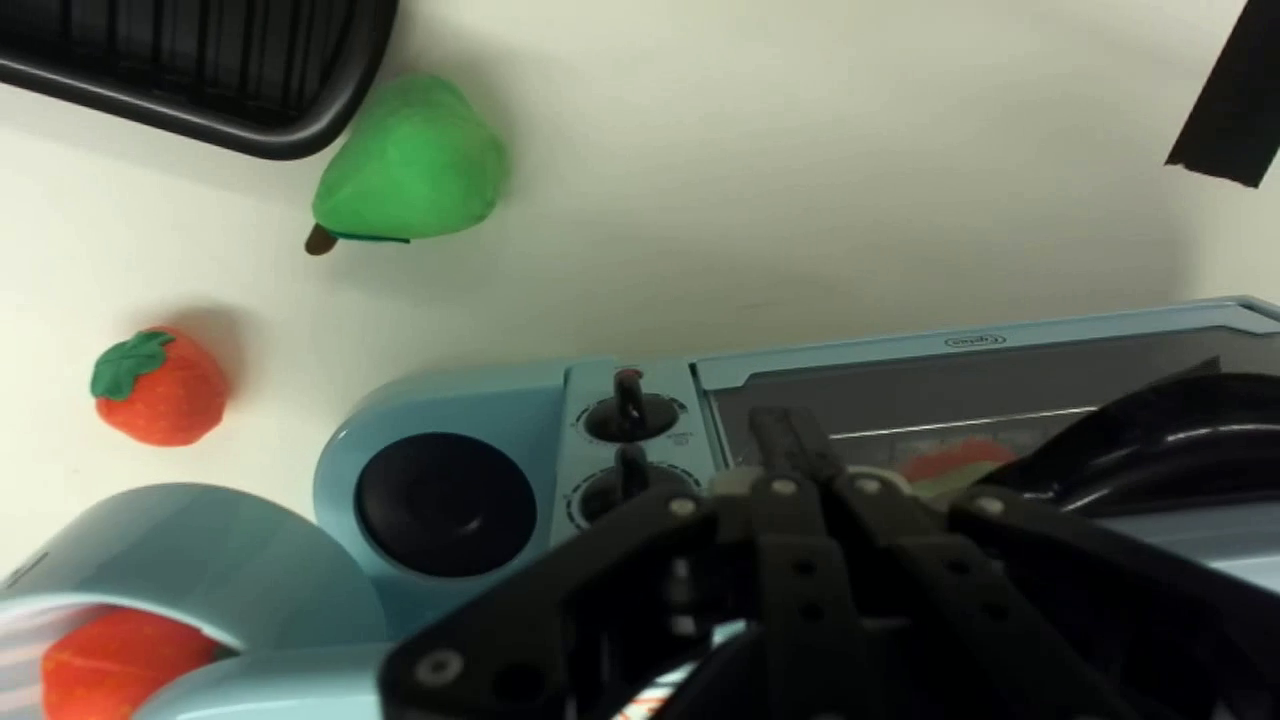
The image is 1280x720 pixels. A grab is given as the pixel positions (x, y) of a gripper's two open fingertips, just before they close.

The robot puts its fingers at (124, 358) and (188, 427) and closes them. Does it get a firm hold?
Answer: No

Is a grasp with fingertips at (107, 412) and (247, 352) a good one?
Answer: Yes

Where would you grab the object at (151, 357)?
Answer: [[124, 304], [216, 457]]

